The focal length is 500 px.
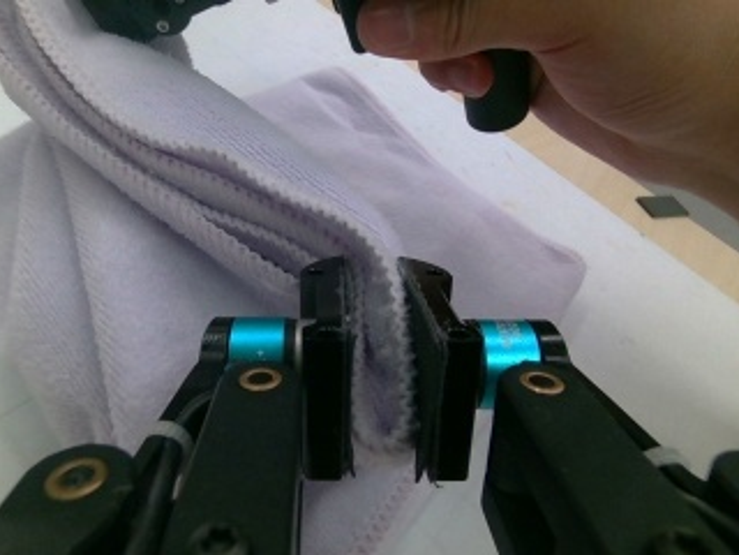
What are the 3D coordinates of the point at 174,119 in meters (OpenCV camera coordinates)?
(-0.048, -0.039, 0.118)

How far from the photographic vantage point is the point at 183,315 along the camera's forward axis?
12.7cm

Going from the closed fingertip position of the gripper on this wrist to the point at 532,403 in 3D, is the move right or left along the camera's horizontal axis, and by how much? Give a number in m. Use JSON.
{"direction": "right", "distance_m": 0.022}

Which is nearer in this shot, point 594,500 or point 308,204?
point 594,500

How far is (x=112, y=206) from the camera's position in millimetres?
134

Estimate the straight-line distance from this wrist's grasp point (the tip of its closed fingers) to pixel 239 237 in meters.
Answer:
0.035

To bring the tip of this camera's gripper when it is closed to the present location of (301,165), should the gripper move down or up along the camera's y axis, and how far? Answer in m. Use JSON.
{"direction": "up", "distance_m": 0.034}

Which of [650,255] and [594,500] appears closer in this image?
[594,500]

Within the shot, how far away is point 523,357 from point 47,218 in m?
0.148

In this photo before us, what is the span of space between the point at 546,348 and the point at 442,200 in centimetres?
21.1

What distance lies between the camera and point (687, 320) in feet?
0.976

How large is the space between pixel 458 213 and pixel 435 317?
0.677 ft

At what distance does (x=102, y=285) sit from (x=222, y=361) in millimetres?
60

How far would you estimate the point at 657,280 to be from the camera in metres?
0.313

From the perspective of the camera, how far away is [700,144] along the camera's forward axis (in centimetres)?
15.2

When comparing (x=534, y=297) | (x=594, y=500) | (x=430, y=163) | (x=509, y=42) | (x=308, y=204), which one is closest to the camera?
(x=594, y=500)

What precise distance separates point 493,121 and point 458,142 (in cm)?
15.0

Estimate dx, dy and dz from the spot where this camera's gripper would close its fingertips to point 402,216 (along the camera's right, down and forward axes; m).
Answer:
(0.017, -0.039, 0.154)

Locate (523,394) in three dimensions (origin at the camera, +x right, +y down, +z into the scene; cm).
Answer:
(2.1, 1.6, 7.1)

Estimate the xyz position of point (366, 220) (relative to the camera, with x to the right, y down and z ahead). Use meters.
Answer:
(-0.001, -0.013, 0.114)

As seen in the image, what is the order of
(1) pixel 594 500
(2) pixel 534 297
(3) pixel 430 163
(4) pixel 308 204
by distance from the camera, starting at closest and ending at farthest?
1. (1) pixel 594 500
2. (4) pixel 308 204
3. (2) pixel 534 297
4. (3) pixel 430 163

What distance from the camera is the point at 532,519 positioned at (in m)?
0.070

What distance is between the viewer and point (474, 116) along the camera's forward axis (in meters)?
0.194

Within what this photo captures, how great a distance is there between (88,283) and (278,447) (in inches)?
3.65

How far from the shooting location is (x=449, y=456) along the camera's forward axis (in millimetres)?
82

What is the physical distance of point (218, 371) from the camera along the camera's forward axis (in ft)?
0.258
